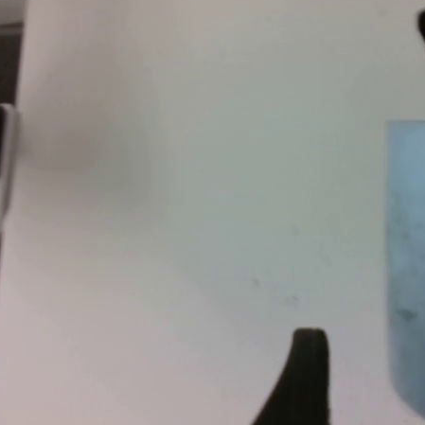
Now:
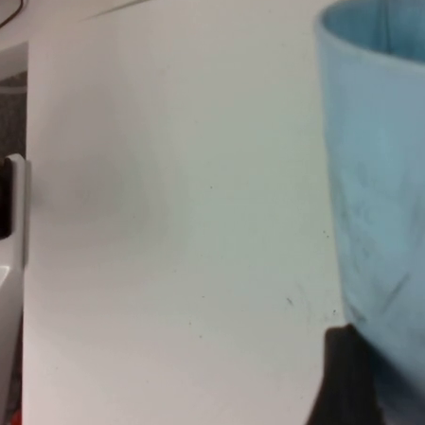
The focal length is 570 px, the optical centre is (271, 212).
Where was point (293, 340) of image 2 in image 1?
[260, 320]
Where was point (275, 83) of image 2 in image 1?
[269, 88]
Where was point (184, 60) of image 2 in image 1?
[185, 47]
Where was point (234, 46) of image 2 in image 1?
[234, 45]
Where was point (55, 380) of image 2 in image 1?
[28, 324]
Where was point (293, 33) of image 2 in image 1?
[291, 45]
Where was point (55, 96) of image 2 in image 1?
[51, 54]
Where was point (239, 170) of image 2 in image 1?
[226, 161]
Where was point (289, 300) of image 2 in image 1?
[259, 285]
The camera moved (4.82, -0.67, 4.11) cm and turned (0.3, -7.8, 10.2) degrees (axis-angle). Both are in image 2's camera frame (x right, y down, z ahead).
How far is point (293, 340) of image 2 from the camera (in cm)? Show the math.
In image 1: (260, 320)
Lens distortion: small
Corrected for the turn = (260, 320) rotated by (-0.3, 7.8, -10.2) degrees = (357, 317)
Disparity in x = 357 - 293 = 64 px
Pixels from centre = 357 - 271 = 86 px
Depth = (focal length × move right - pixels from centre × move ahead) / disparity = (570 × 4.82 - 86 × 4.11) / 64 = (2747.4 - 353.46) / 64 = 2393.94 / 64 = 37.4 cm
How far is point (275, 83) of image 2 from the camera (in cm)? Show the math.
In image 1: (269, 88)
Lens distortion: small
Corrected for the turn = (269, 88) rotated by (-0.3, 7.8, -10.2) degrees = (325, 86)
Disparity in x = 325 - 275 = 50 px
Pixels from centre = 325 - 271 = 54 px
Depth = (focal length × move right - pixels from centre × move ahead) / disparity = (570 × 4.82 - 54 × 4.11) / 50 = (2747.4 - 221.94) / 50 = 2525.46 / 50 = 50.5 cm
